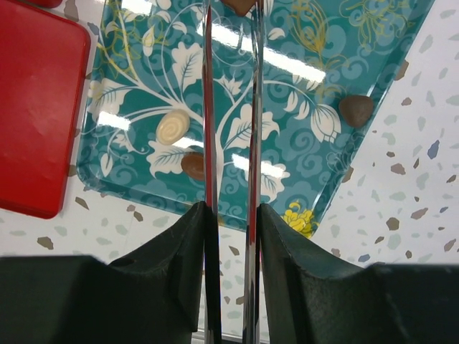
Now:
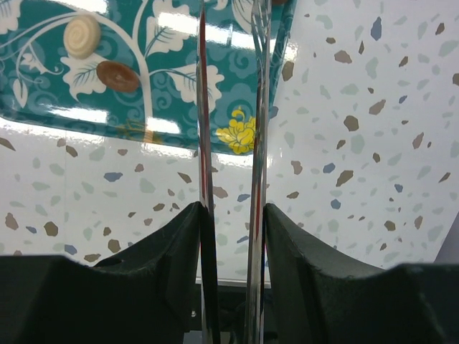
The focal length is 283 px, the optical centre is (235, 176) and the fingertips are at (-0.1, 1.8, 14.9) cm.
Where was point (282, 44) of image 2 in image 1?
[349, 156]
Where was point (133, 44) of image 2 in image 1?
[215, 138]
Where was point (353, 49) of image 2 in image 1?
[409, 164]
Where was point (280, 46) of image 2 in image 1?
[347, 158]
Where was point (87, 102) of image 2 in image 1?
[162, 180]
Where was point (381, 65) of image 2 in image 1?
[431, 179]
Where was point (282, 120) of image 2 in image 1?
[332, 214]
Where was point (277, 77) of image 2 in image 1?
[339, 182]
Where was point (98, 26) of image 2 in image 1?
[189, 120]
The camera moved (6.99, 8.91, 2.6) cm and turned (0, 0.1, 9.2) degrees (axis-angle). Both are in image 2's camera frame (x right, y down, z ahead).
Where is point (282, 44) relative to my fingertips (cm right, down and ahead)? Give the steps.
Same point in image 1: (349, 156)
Lens distortion: small
Without the rotation = (349, 156) rotated by (0, -0.1, -9.2) degrees = (344, 138)
Disparity in y = 138 - 44 = 94 px
Pixels from centre = 138 - 176 = -38 px
Depth = (focal length * move down - pixels from centre * move ahead) / disparity = (283 * 8.91 - (-38) * 2.6) / 94 = (2521.53 - (-98.8)) / 94 = 2620.33 / 94 = 27.9 cm
Right of the camera: about 4.7 cm
Down from the camera: about -13.2 cm
From the fingertips = (right, down, depth) - fingertips = (4.7, -13.2, 27.9) - (-0.1, 1.8, 14.9) = (4.8, -15.0, 13.0) cm
Between the fingers? no
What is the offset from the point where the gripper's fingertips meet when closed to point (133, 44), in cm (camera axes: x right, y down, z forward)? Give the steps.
Same point in image 1: (215, 138)
Lens distortion: small
Without the rotation = (215, 138) rotated by (0, -0.1, -9.2) degrees = (209, 142)
Disparity in y = 142 - 44 = 98 px
Pixels from centre = 142 - 176 = -34 px
Depth = (focal length * move down - pixels from centre * move ahead) / disparity = (283 * 8.91 - (-34) * 2.6) / 98 = (2521.53 - (-88.4)) / 98 = 2609.93 / 98 = 26.6 cm
Right of the camera = (x - centre x) * depth / focal length = (133 - 235) * 26.6 / 283 = -9.6 cm
Down from the camera = (y - centre y) * depth / focal length = (44 - 176) * 26.6 / 283 = -12.4 cm
From the fingertips = (right, down, depth) - fingertips = (-9.6, -12.4, 26.6) - (-0.1, 1.8, 14.9) = (-9.5, -14.2, 11.7) cm
Between the fingers? no
